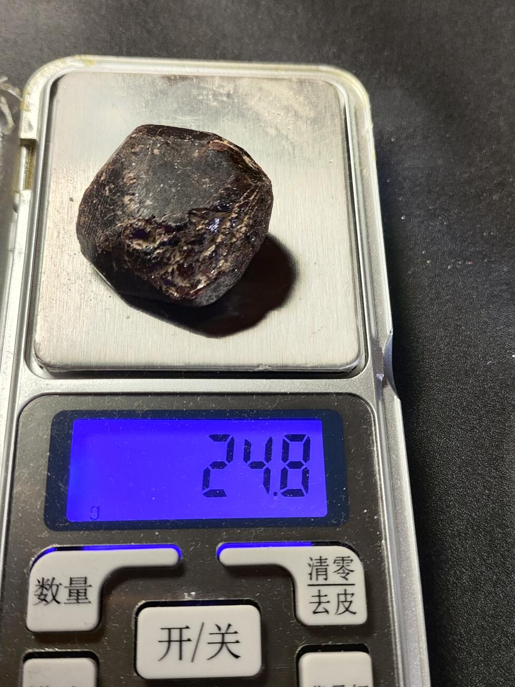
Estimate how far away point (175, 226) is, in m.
0.092
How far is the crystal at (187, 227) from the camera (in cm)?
10.1
